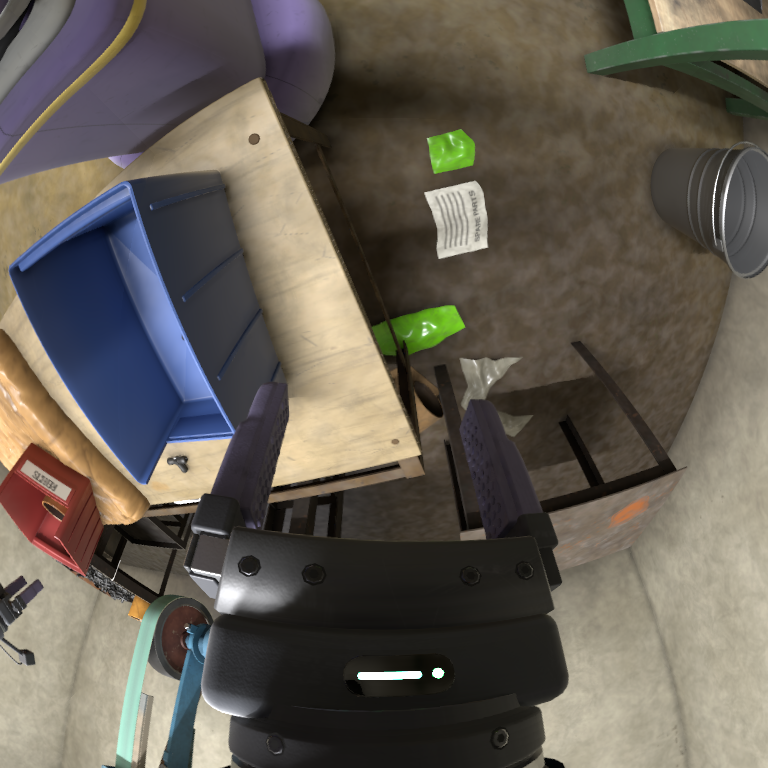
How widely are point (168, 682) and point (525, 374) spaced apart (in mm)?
2552

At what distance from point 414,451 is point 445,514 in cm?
95.6

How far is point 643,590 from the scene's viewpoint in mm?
1209

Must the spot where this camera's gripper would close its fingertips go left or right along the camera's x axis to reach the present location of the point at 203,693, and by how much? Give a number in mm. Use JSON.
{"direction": "left", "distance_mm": 28}

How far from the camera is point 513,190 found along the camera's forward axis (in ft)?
1.861

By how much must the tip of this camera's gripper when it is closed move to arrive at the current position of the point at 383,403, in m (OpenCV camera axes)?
(0.002, 0.012, 0.238)

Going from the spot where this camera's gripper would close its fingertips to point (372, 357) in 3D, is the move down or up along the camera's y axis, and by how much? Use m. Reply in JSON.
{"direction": "up", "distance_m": 0.035}

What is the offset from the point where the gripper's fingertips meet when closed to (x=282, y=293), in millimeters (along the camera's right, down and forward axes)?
(-89, -90, 158)

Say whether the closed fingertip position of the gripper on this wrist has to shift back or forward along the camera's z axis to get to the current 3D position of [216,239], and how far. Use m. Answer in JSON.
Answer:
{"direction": "forward", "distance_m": 0.083}

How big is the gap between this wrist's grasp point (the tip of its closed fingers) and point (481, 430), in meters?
0.040

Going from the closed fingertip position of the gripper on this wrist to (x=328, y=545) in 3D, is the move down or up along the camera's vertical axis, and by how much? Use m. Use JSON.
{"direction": "down", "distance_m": 0.024}

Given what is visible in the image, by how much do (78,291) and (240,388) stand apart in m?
0.184

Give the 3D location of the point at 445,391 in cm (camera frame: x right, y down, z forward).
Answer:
(13.6, 1.7, 74.0)

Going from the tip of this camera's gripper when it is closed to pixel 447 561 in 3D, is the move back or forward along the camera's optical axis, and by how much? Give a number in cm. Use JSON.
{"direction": "back", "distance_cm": 6.7}

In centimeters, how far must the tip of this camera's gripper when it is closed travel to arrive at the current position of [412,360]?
69.0

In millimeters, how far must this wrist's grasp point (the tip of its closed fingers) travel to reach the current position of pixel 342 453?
302

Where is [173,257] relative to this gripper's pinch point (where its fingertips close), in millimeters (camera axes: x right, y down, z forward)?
(-119, -82, 30)

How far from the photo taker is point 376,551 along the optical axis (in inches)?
2.50

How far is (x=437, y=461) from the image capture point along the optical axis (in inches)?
41.11

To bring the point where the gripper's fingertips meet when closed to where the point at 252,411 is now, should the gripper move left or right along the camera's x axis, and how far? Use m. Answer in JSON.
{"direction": "left", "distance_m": 0.041}
